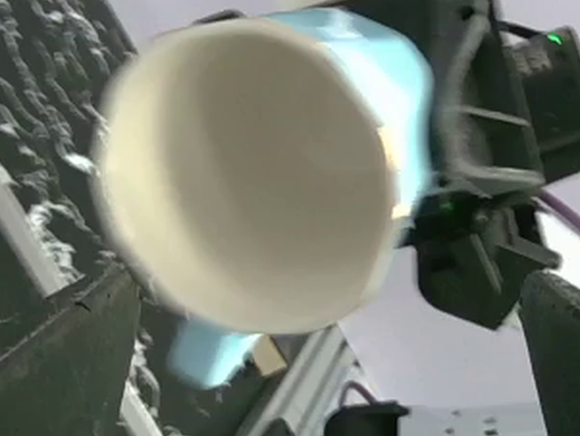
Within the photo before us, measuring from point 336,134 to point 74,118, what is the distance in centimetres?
49.6

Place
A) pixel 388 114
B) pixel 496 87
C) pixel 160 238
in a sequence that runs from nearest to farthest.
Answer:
pixel 388 114 < pixel 160 238 < pixel 496 87

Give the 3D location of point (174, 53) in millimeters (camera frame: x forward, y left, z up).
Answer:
(178, 27, 39)

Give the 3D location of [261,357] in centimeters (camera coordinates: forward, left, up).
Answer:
(71.7, 2.6, -13.1)

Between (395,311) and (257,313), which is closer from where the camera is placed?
(257,313)

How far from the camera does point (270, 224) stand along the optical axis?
204 millimetres

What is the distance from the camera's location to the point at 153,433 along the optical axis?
0.41m

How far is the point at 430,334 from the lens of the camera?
87.8cm

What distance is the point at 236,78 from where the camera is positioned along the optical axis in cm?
18.6

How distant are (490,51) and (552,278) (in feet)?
0.52

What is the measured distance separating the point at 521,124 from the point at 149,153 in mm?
142

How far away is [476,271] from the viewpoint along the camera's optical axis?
0.38 metres

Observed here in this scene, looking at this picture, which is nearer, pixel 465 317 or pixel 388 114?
pixel 388 114

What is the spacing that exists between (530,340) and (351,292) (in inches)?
2.14

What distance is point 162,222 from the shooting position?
200 mm

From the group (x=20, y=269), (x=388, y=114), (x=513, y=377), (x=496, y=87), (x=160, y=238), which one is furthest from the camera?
(x=513, y=377)

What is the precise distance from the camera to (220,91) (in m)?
0.19

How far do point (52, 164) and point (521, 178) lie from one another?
0.43 metres

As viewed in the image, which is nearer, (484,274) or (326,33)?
(326,33)

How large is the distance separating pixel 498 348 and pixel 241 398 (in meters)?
0.33

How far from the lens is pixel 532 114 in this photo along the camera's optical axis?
0.34m

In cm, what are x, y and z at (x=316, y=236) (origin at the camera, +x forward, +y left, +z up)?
(19.9, -0.7, -0.5)

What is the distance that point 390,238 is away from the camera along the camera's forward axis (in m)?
0.18
